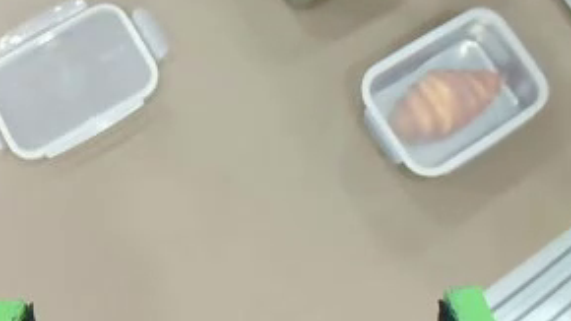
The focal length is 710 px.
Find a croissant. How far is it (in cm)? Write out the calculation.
Pixel: (445, 99)
Opposite edges: (427, 74), (462, 126)
Apparent size = sqrt((462 - 427)^2 + (126 - 74)^2) = 63 px
Actual size ≈ 7.0 cm
Depth = focal length * actual size / apparent size = 710 * 7.0 / 63 = 78.9 cm
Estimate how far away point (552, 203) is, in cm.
75.3
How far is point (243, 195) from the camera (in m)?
0.76
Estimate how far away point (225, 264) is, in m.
0.74
